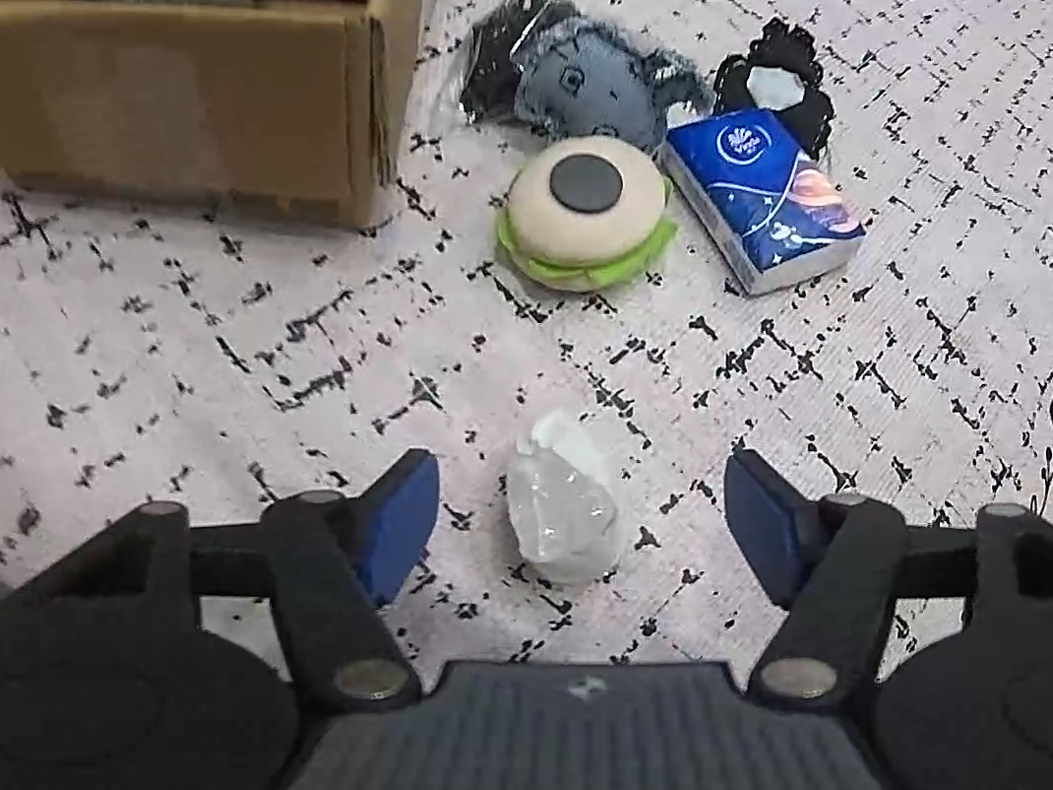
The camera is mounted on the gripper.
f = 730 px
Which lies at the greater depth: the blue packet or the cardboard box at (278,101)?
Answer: blue packet
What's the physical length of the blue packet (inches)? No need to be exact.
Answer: 3
